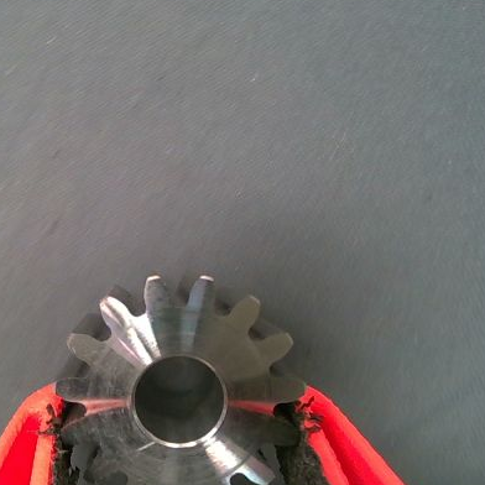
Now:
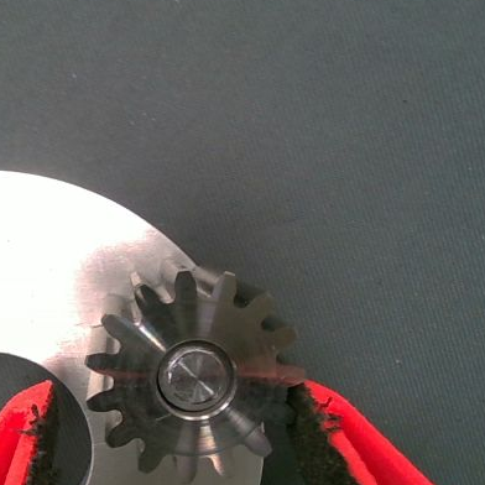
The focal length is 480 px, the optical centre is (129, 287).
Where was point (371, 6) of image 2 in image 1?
out of view
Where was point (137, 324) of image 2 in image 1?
moved
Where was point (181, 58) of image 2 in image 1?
out of view
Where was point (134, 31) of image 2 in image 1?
out of view
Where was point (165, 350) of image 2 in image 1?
moved
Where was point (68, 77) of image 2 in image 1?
out of view
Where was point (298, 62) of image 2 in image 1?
out of view
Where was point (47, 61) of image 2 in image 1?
out of view
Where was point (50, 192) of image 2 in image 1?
out of view
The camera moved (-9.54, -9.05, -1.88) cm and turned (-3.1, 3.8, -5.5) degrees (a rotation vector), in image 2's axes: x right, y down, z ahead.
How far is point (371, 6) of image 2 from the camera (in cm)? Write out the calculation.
Match in image 1: out of view, so can't triangulate
Depth ≈ 11.5 cm
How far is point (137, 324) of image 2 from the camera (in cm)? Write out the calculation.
Match in image 1: it moved, so can't triangulate
Depth ≈ 8.7 cm
